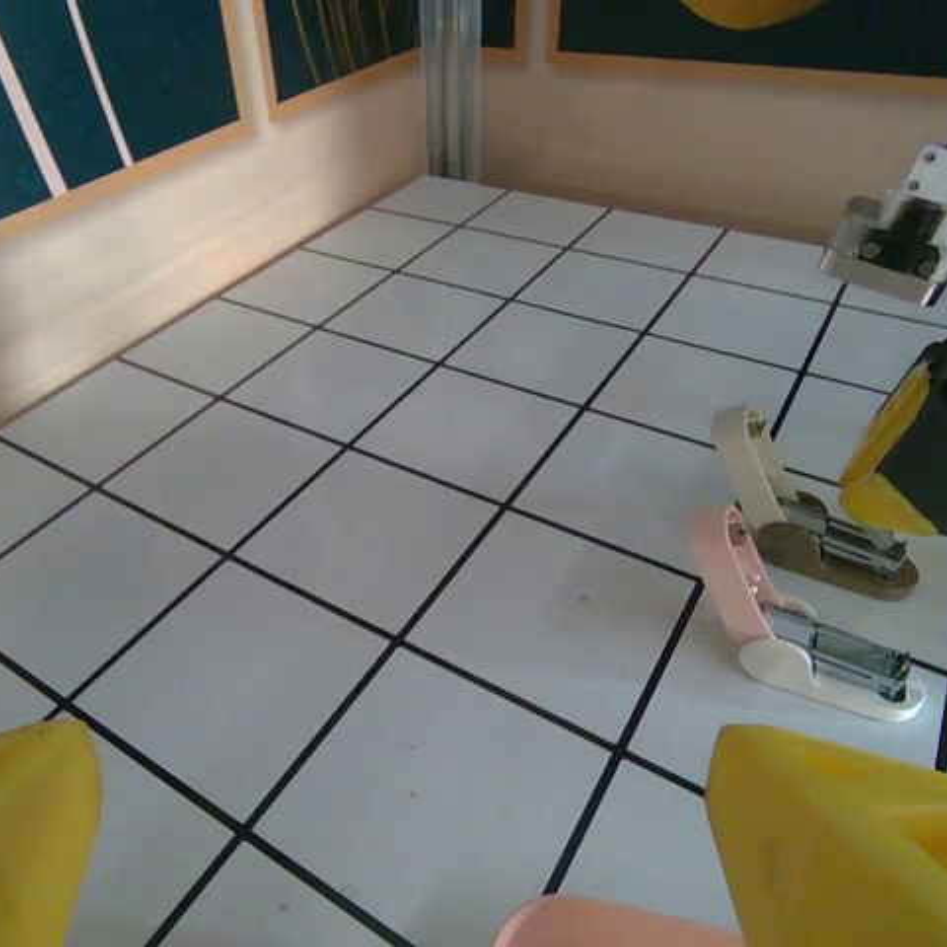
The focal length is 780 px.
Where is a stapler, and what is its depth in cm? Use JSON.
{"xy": [803, 541], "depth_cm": 34.5}
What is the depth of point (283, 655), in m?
0.336
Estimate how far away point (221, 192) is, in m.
0.579
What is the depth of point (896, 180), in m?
0.610
